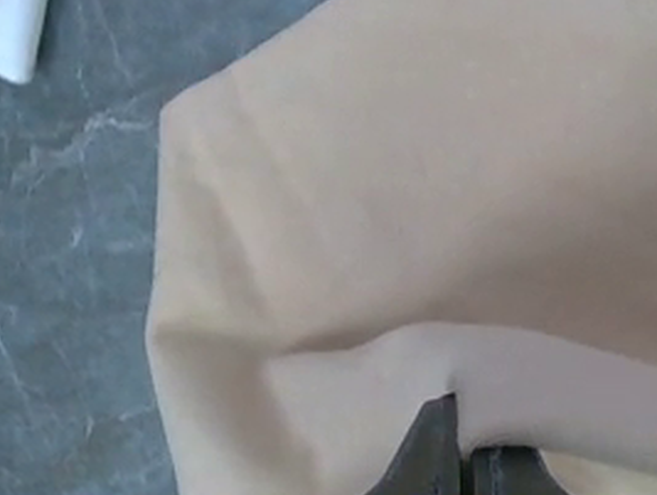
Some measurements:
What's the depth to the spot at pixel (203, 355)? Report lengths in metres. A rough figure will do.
0.22
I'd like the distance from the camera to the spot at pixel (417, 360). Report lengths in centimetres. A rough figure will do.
19
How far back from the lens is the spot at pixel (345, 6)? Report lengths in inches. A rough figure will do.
9
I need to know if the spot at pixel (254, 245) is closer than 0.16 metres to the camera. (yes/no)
No.
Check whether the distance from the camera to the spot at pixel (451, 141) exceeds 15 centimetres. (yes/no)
Yes.
